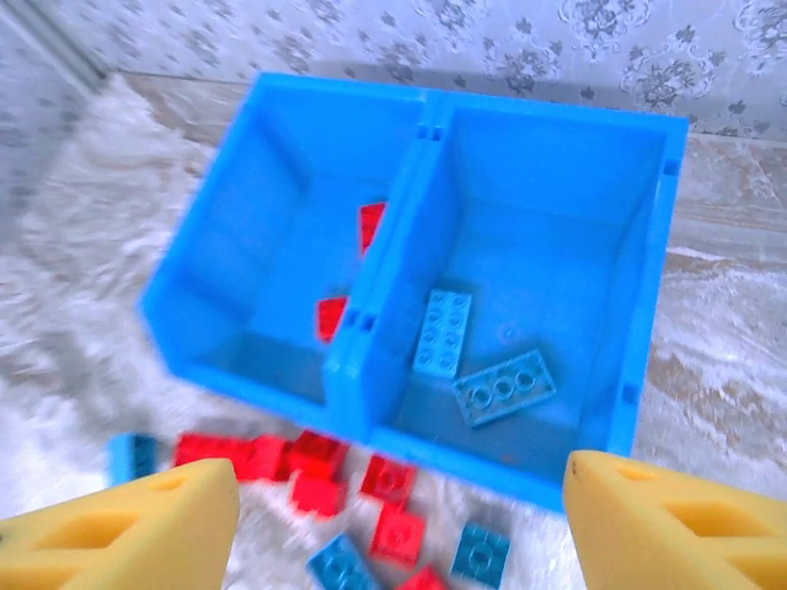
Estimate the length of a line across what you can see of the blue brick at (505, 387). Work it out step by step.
True span ≈ 6.6 cm
Opposite edges: (460, 405), (547, 372)
Span in pixels = √((547 - 460)² + (405 - 372)²) = 93 px
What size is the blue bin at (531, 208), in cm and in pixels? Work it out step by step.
True span ≈ 29.9 cm
Opposite edges: (176, 237), (652, 320)
Span in pixels = √((652 - 176)² + (320 - 237)²) = 483 px
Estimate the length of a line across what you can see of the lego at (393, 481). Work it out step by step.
True span ≈ 3.4 cm
Opposite edges: (366, 473), (413, 488)
Span in pixels = √((413 - 366)² + (488 - 473)²) = 49 px
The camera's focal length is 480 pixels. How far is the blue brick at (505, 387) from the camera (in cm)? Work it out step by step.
Distance from the camera = focal length × true span / span in pixels = 480 × 6.6 / 93 = 34.1 cm
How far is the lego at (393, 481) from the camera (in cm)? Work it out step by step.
Distance from the camera = focal length × true span / span in pixels = 480 × 3.4 / 49 = 33.3 cm
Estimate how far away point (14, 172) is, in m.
0.563
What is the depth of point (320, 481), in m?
0.330
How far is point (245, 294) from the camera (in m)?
0.405
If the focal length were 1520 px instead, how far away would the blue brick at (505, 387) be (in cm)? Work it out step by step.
Distance from the camera = focal length × true span / span in pixels = 1520 × 6.6 / 93 = 107.9 cm
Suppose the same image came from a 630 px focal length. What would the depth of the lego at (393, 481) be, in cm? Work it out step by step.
Distance from the camera = focal length × true span / span in pixels = 630 × 3.4 / 49 = 43.7 cm
